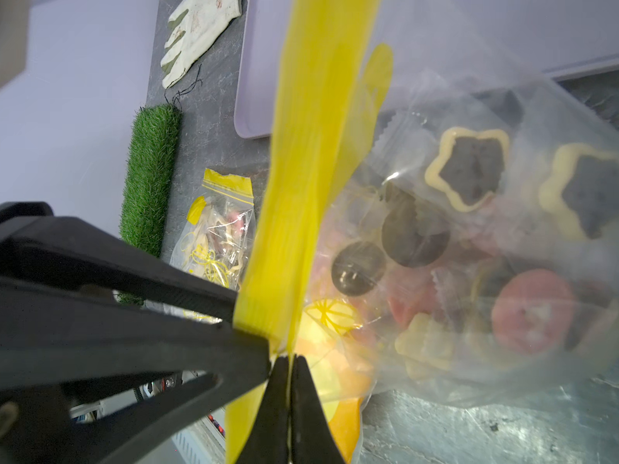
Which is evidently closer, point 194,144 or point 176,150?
point 194,144

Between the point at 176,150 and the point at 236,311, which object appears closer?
the point at 236,311

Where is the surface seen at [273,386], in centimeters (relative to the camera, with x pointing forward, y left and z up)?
(7.8, 1.1, -4.3)

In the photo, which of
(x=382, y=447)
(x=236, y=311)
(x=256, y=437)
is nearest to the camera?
(x=256, y=437)

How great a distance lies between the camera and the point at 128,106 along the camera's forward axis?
0.589 m

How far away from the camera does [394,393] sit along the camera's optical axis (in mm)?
199

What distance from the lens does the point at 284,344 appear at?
0.314 feet

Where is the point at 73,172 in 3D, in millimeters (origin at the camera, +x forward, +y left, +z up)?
(531, 529, 125)

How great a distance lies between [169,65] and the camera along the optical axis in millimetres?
485

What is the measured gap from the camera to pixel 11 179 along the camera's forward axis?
461 mm

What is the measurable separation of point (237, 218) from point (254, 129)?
0.353ft

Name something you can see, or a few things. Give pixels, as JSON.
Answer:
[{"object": "ziploc bag", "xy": [476, 241]}]

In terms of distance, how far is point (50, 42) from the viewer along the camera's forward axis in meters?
0.476

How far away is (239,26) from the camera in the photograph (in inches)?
14.04

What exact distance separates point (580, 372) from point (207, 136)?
1.431 feet

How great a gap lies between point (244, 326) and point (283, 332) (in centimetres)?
1.4

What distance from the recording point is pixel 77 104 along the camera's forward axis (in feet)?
1.699

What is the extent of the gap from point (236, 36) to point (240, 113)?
0.125 metres
